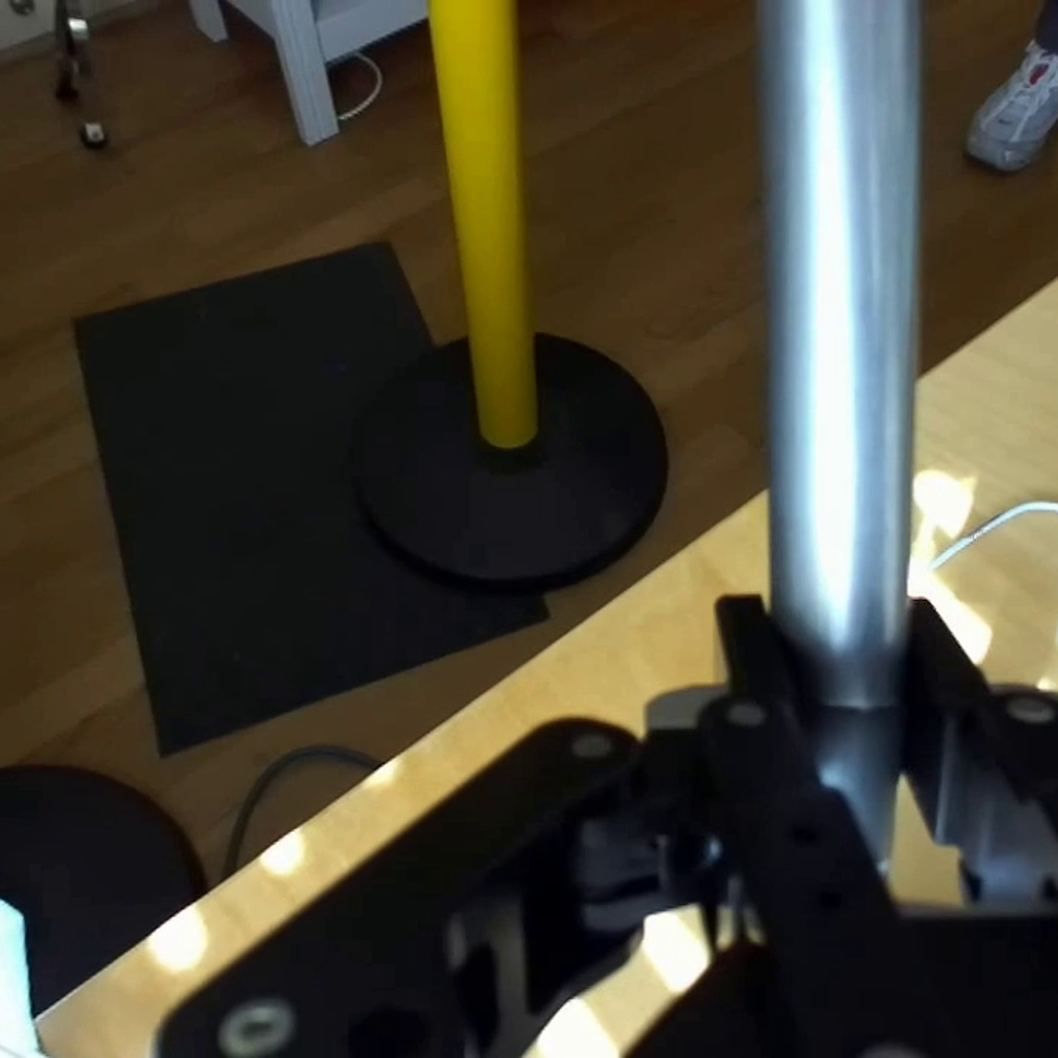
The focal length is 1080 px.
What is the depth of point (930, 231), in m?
1.488
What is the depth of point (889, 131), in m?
0.130
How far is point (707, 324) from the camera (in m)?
1.372
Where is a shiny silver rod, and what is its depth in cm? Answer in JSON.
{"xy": [842, 46], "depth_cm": 12.6}
